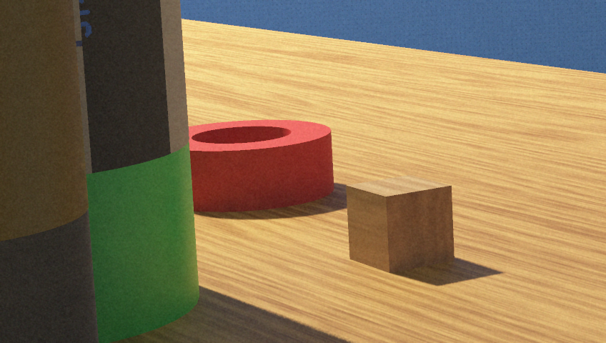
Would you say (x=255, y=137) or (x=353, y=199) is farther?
(x=255, y=137)

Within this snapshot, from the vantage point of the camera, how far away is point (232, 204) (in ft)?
1.821

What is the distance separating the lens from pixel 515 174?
23.19 inches

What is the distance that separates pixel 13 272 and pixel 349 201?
151mm

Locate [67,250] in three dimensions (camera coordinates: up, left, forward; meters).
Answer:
(-0.016, 0.046, 0.359)

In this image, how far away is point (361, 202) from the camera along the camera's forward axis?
477 millimetres

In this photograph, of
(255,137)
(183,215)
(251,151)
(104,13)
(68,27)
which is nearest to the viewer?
(68,27)

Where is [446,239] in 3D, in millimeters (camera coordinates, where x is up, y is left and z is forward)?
(-18, -38, 477)

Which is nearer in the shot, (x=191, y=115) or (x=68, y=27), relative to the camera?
(x=68, y=27)

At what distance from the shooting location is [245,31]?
105.6 cm

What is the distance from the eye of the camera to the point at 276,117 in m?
0.733

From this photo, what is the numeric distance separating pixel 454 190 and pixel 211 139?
82mm

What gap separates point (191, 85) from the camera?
840mm

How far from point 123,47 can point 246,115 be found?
1.084 ft

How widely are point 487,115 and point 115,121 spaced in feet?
1.043

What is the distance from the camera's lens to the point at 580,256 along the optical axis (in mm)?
476

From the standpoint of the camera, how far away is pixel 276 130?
1.940 feet

